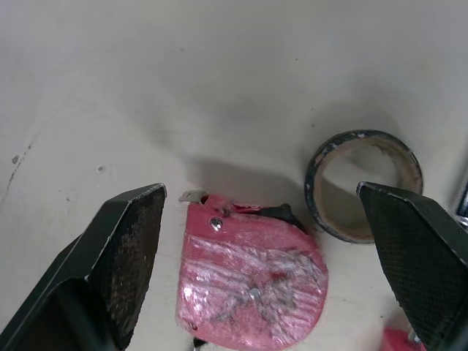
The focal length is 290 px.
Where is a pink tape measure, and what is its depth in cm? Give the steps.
Location: (251, 267)
Opposite edges: (180, 266), (327, 285)
Span in the image = √((327 - 180)² + (285 - 266)²) = 148 px
Actual span ≈ 5.3 cm
Depth = focal length × actual span / span in the image = 290 × 5.3 / 148 = 10.4 cm
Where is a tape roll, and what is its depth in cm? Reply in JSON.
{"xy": [319, 207], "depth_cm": 11.1}
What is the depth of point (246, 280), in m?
0.103
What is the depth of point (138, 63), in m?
0.113
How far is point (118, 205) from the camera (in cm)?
7.1
